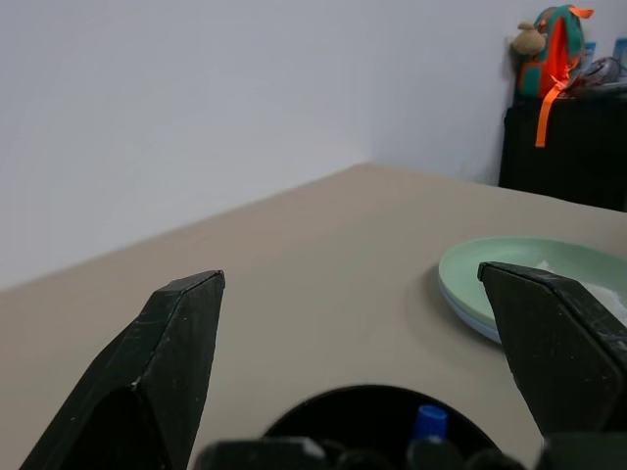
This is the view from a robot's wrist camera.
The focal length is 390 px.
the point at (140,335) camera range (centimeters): 7
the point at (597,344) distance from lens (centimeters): 6
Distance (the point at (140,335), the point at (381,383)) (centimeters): 26
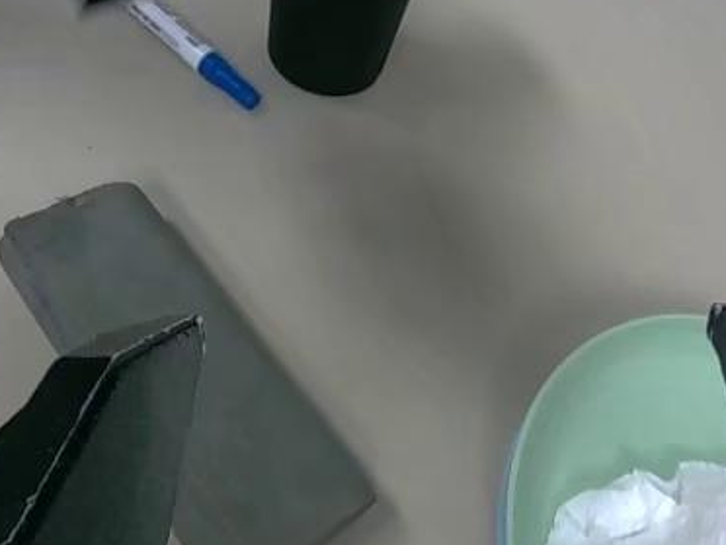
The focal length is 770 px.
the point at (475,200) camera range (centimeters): 35
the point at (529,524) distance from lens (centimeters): 26
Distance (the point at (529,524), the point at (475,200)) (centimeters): 15
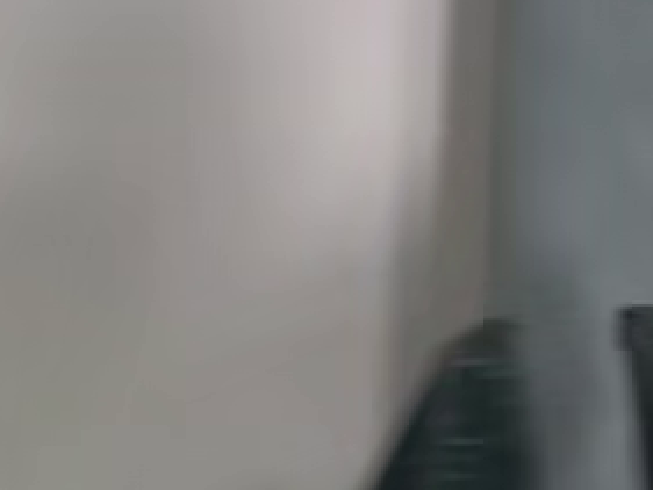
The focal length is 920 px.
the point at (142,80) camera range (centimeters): 18
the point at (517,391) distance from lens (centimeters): 8
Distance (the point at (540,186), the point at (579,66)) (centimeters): 2
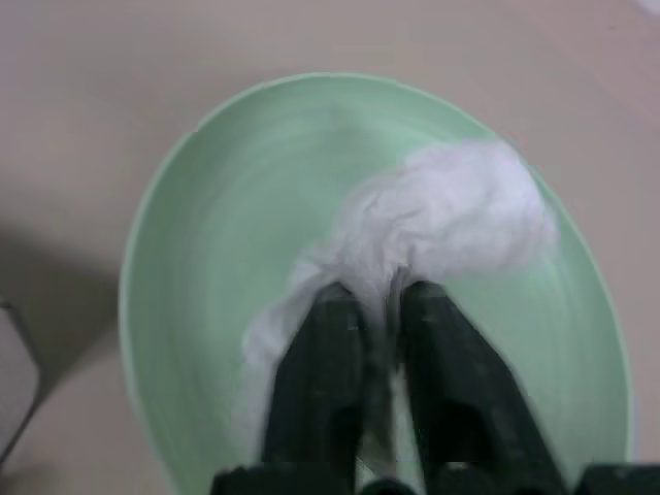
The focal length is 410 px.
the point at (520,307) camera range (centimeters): 18
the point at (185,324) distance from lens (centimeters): 13
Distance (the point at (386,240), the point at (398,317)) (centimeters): 2
